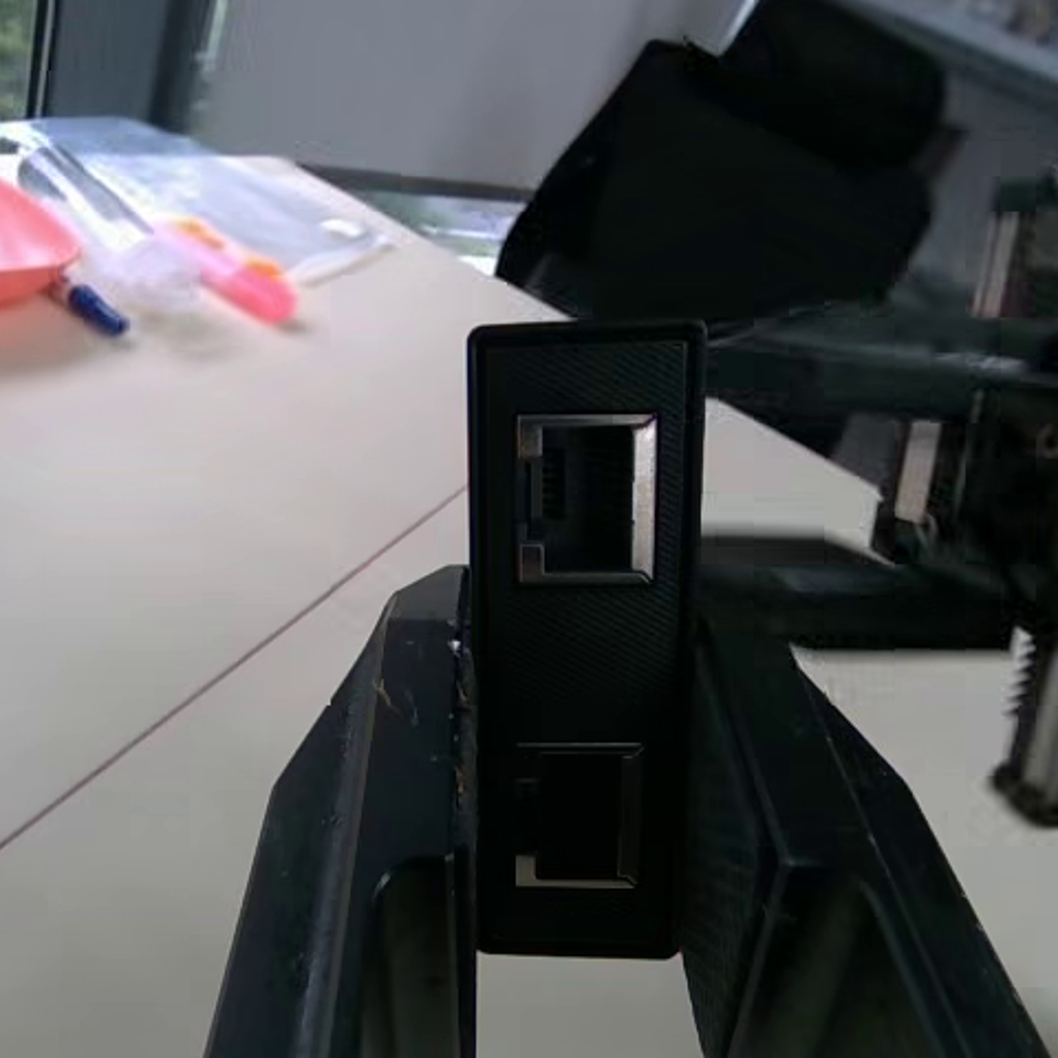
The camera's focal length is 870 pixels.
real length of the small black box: 0.060 meters
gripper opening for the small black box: 0.020 meters
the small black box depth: 0.079 meters
